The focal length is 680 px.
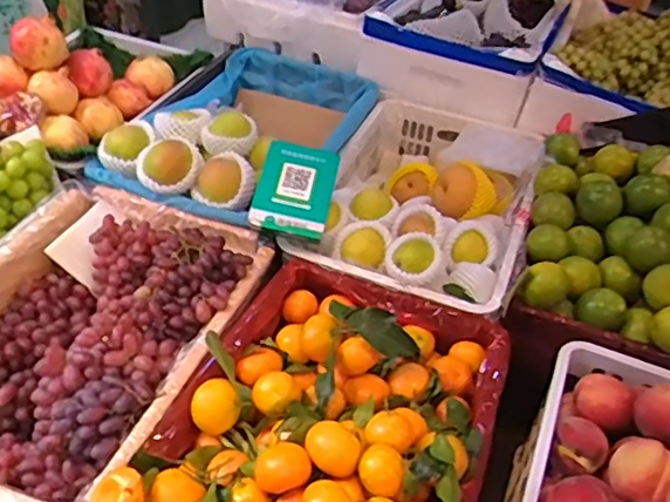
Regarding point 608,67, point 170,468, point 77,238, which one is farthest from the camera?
point 608,67

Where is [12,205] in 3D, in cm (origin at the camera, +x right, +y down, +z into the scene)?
(-48.4, -6.8, 101.3)

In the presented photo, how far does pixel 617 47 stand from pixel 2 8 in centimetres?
154.9

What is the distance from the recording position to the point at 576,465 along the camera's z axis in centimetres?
81.9

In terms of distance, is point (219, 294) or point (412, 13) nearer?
point (219, 294)

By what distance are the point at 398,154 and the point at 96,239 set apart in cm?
67.4

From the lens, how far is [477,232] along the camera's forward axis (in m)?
1.02

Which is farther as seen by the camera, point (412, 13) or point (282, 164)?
point (412, 13)

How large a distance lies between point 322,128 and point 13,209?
0.66 m

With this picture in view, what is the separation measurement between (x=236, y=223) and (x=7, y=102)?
0.46m

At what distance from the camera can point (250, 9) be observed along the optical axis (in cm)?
144.3

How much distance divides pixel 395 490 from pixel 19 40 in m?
0.94

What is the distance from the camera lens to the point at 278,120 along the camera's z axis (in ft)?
4.81

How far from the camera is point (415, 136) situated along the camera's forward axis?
1.41m

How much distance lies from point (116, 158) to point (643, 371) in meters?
0.84

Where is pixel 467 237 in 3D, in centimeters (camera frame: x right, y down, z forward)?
(20.0, -2.0, 101.7)

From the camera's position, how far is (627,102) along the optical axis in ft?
4.16

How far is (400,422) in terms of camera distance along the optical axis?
0.74m

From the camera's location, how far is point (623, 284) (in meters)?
1.00

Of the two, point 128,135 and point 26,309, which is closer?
point 26,309

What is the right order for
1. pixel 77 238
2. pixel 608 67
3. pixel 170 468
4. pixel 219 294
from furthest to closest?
pixel 608 67 → pixel 77 238 → pixel 219 294 → pixel 170 468

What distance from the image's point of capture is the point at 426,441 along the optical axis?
0.75 metres

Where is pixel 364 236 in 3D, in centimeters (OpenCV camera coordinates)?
(4.4, -2.1, 99.0)
